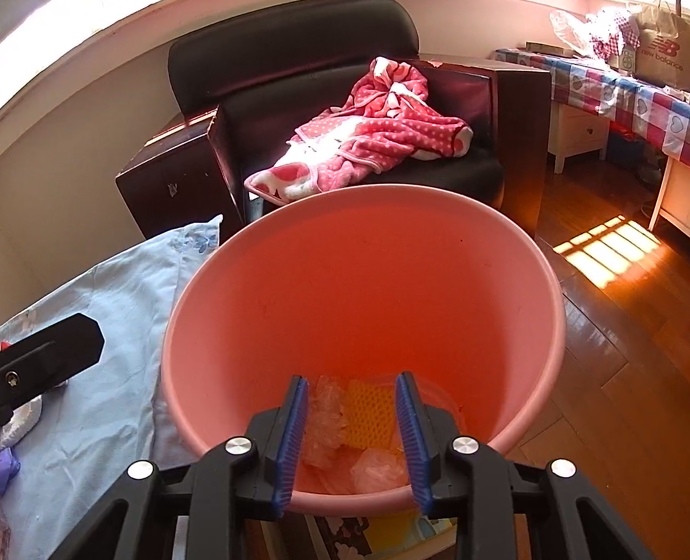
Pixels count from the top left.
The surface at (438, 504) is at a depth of 6.0 cm.
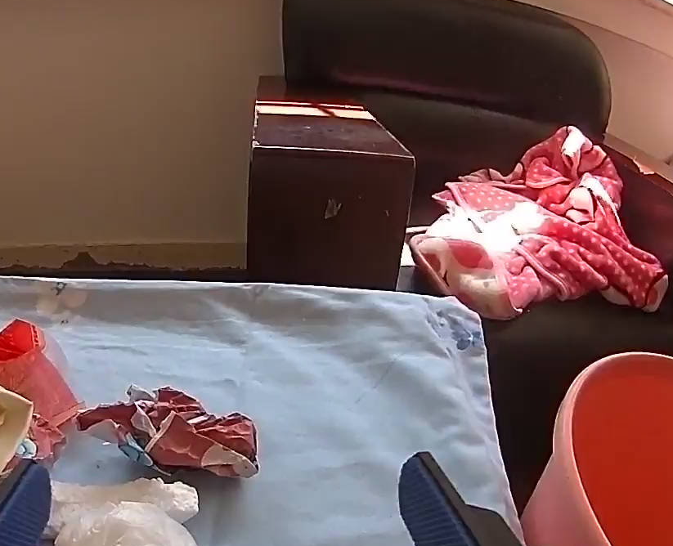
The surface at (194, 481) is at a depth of 23.0 cm.
